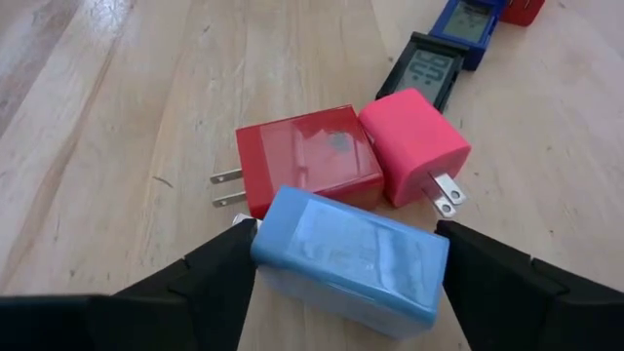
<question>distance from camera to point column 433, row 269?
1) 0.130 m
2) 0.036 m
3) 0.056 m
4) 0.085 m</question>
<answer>4)</answer>
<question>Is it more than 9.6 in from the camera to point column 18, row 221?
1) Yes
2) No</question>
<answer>2)</answer>
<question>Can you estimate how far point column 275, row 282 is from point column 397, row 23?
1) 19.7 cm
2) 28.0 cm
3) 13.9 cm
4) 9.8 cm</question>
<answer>1)</answer>
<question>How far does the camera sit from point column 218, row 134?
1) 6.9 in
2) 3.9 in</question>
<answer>1)</answer>
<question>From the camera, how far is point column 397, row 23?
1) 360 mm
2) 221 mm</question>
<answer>2)</answer>
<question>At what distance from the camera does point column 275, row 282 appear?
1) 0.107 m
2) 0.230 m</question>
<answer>1)</answer>
